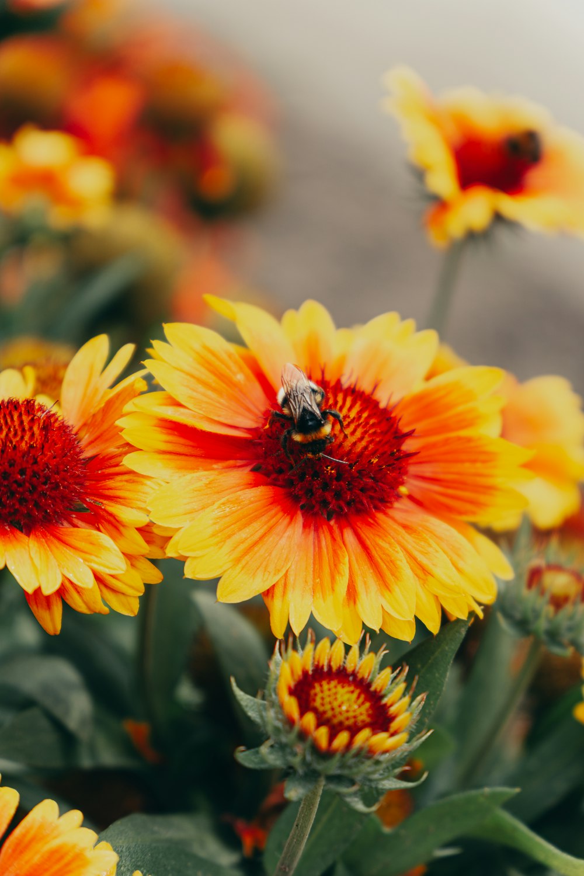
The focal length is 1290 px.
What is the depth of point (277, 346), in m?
0.226
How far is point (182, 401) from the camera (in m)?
0.205
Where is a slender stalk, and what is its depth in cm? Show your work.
Pixel: (506, 711)
Edges: (468, 785), (539, 641)
Apparent span = sqrt((539 - 468)**2 + (785 - 641)**2) = 161 px
Real span ~ 3.0 cm
Depth = focal length * real span / apparent span = 1290 * 3.0 / 161 = 24.0 cm
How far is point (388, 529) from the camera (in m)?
0.205
